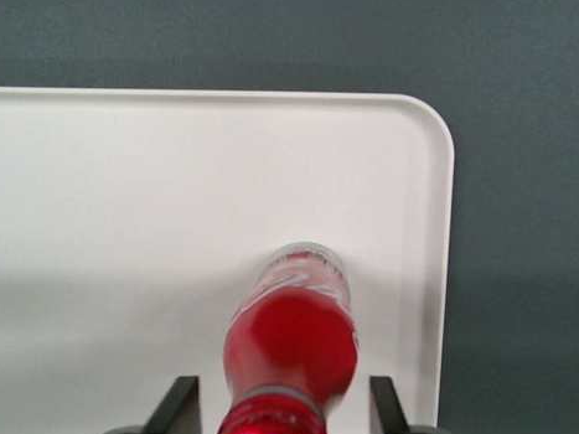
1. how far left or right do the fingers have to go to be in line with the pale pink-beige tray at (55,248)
Left: 14.6cm
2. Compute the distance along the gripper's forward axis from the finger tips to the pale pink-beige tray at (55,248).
14.0cm
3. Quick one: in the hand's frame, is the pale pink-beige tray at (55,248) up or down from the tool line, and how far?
Up: 2.7cm
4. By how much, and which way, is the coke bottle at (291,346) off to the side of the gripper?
Right: 0.5cm
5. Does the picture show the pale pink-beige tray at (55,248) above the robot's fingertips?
Yes
